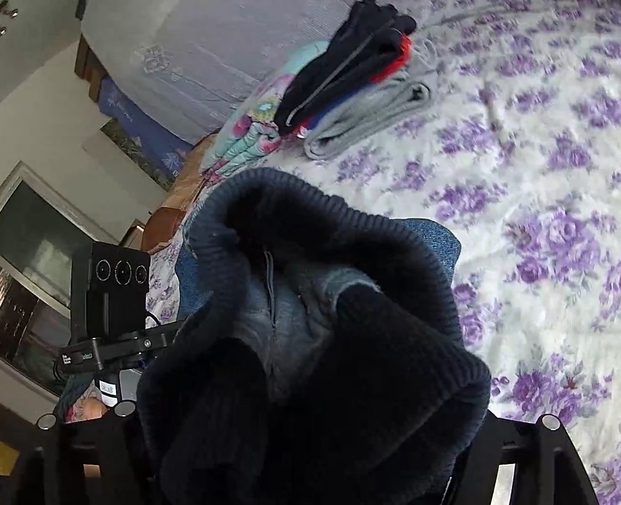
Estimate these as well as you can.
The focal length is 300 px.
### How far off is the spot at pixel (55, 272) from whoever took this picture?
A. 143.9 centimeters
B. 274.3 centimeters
A

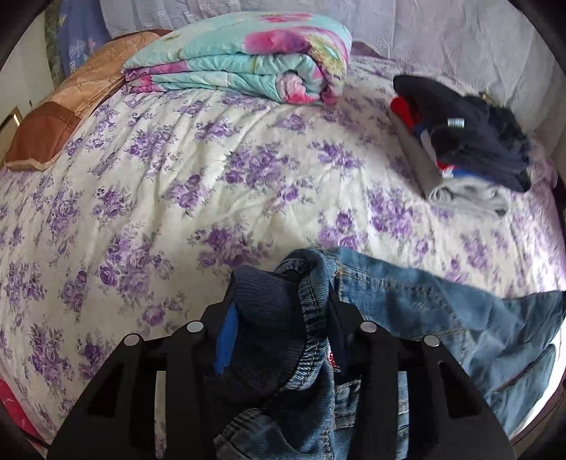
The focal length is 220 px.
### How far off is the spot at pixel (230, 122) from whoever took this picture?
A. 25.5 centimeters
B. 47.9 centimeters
A

